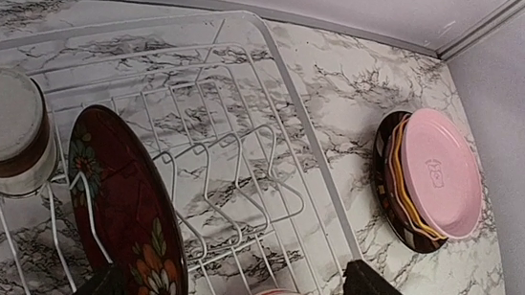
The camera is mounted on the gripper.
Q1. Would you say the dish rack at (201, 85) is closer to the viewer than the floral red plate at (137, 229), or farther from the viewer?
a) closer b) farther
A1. b

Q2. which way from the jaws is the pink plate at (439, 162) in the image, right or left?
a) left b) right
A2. b

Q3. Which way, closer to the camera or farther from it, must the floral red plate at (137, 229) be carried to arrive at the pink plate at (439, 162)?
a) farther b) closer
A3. a

